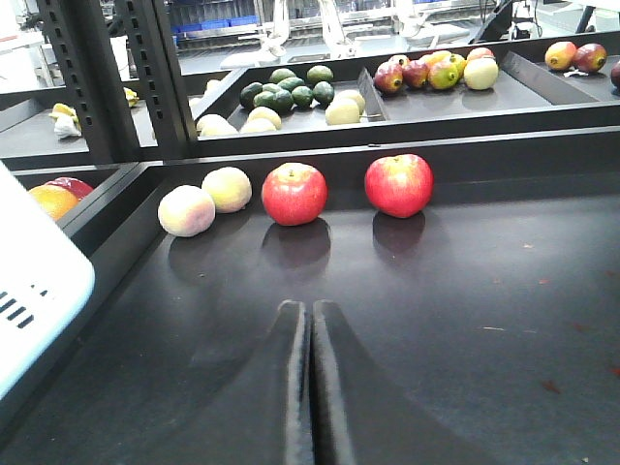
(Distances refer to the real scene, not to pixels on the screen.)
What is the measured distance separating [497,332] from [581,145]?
420 millimetres

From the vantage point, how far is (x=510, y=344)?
1.504 feet

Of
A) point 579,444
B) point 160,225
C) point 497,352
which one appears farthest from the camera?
point 160,225

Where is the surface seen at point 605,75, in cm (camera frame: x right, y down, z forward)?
(77.4, -37.4, 124.9)

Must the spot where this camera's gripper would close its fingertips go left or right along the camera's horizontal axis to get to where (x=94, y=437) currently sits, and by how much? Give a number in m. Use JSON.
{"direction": "left", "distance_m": 0.184}

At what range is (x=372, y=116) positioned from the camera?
3.369 ft

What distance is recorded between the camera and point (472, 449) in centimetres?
6.1

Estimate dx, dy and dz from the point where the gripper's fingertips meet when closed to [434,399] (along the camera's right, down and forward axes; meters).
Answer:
(0.109, 0.124, 0.292)

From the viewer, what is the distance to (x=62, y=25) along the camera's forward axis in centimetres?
78.0

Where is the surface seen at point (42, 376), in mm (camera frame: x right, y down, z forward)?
(-269, 160, 494)

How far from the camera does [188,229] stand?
2.319 feet

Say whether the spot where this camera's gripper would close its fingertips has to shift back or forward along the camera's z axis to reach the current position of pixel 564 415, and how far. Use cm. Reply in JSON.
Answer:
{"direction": "forward", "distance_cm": 26.3}

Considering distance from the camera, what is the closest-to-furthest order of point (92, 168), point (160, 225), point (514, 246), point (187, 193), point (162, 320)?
point (162, 320) → point (514, 246) → point (187, 193) → point (160, 225) → point (92, 168)

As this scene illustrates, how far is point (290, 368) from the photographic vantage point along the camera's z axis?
0.279 feet

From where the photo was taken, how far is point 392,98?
4.253ft

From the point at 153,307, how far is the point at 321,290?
203mm

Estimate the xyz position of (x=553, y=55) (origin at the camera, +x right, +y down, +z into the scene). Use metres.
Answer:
(0.672, -0.446, 1.315)

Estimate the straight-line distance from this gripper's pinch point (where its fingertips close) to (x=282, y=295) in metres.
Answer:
0.46

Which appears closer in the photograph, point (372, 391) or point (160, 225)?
point (372, 391)

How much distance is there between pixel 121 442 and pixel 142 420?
2.4cm

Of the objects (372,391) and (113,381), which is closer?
(372,391)

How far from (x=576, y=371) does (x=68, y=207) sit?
27.38 inches

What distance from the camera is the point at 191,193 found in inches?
28.13

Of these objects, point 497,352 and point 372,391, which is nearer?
point 372,391

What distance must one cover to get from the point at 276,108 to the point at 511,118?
618 mm

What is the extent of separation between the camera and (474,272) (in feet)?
1.86

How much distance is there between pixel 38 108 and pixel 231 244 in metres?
1.34
